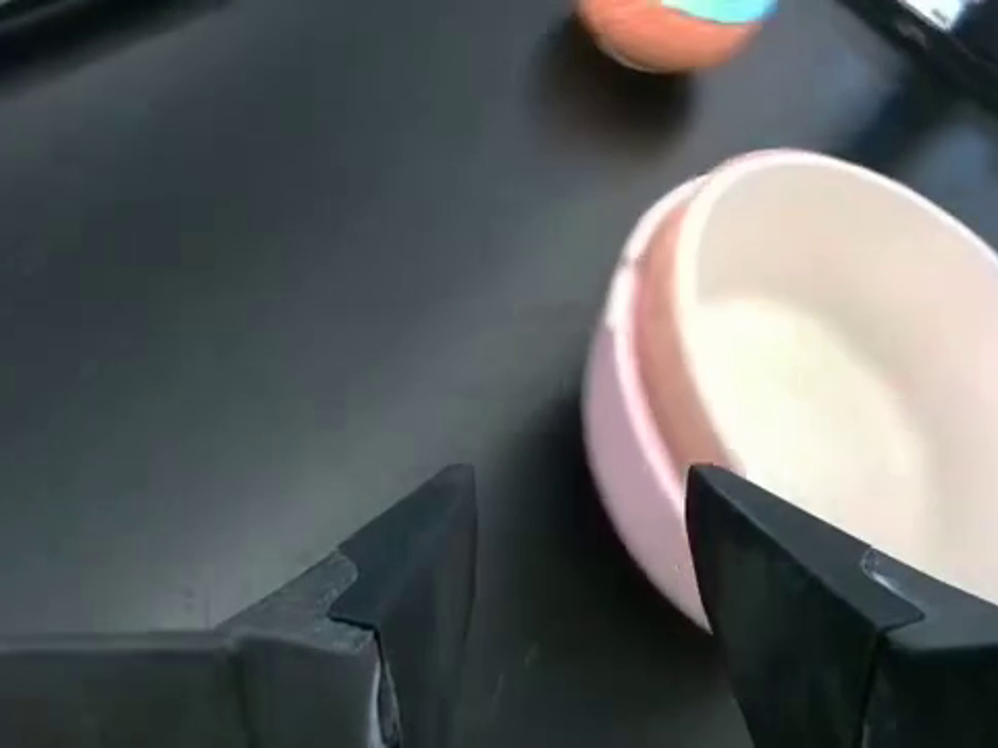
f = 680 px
From the end effector fingertips to the white bowl at (880, 385) it is 8.0 inches.
